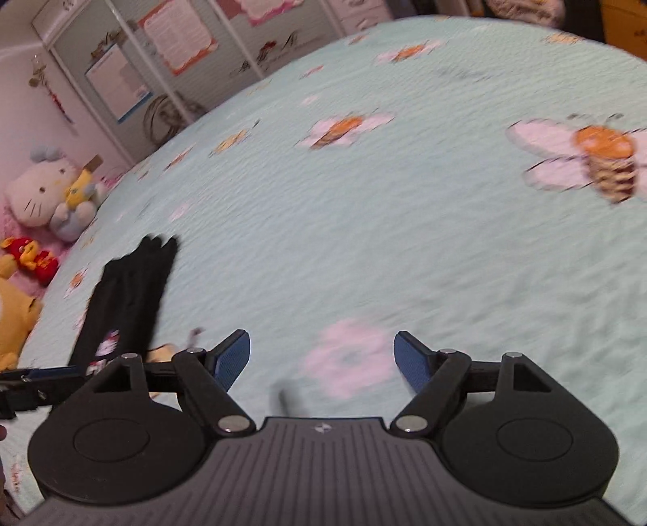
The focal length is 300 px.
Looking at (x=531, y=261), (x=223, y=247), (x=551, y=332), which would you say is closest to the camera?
(x=551, y=332)

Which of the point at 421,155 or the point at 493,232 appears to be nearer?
the point at 493,232

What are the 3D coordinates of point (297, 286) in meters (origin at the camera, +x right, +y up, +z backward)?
(-0.022, -0.015, -0.228)

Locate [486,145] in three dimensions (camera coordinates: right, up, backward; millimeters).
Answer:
(144, 110, -232)

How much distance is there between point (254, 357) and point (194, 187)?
0.452 metres

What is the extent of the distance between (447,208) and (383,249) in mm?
57

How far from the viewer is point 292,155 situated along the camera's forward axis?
40.4 cm

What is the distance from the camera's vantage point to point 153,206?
2.022ft

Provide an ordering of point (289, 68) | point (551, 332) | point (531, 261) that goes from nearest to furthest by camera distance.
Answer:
point (551, 332)
point (531, 261)
point (289, 68)

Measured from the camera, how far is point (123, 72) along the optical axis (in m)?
1.635

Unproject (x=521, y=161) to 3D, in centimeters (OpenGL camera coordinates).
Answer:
(15.7, 8.5, -20.0)

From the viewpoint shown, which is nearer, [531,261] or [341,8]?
[531,261]

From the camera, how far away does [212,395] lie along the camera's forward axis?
0.068 meters

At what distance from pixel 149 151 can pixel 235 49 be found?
1.136 m

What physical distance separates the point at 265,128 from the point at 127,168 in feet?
7.381

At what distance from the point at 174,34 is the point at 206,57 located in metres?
0.349

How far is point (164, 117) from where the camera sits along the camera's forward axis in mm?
2003

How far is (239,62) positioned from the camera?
71.55 inches

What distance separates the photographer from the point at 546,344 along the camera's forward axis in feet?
0.388

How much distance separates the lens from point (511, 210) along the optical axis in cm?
17.8

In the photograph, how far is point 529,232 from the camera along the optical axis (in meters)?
0.161

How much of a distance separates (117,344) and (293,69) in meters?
1.105

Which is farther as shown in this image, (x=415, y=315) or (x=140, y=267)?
(x=140, y=267)
